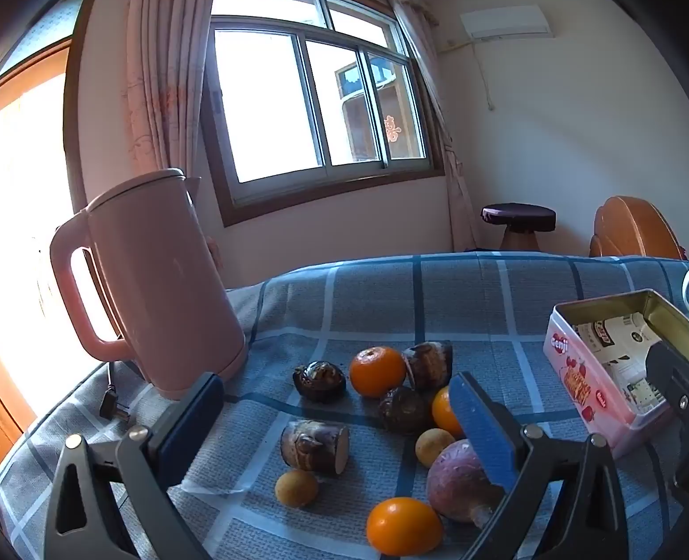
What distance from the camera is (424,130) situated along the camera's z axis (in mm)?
1911

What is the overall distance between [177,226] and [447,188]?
232.0 cm

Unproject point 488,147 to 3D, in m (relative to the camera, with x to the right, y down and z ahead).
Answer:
(1.285, -1.199, 1.961)

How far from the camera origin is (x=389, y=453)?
15.8 centimetres

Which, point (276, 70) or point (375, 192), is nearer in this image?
point (276, 70)

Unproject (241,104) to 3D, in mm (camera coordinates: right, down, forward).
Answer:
(-459, -812, 983)

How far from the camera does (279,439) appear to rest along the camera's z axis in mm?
179

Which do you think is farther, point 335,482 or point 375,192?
point 375,192

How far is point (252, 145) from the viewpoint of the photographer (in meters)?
1.070

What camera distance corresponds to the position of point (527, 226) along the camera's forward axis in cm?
156.1

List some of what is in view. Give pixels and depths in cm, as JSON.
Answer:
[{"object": "pink electric kettle", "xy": [157, 287], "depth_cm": 21.1}, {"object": "purple root", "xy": [461, 480], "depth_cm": 9.2}, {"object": "orange", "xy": [377, 371], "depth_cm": 20.0}]

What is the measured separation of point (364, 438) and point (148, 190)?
27.7 centimetres

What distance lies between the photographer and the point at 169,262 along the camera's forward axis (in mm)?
218

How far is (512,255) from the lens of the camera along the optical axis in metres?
0.288

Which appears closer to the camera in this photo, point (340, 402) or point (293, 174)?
point (340, 402)

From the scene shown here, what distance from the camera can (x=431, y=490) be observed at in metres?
0.100

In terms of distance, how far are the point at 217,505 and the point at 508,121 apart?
105.54 inches

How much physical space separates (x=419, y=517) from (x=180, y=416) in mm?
116
